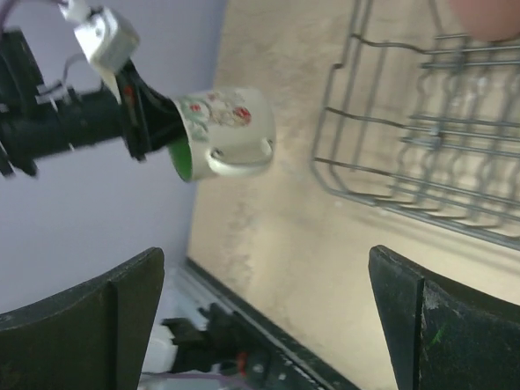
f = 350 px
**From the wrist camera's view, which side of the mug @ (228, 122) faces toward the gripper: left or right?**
right

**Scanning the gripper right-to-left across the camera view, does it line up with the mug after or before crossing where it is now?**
after

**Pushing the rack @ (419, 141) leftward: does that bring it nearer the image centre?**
yes

